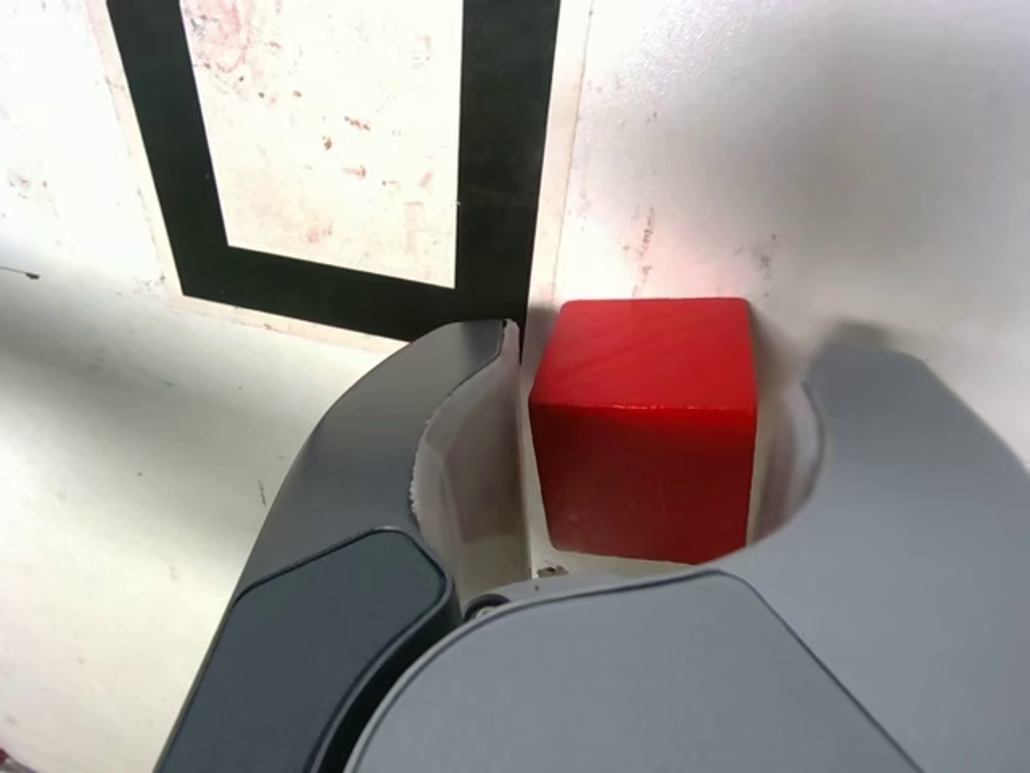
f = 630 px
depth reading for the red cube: 4.3 in
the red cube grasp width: 1.5 in
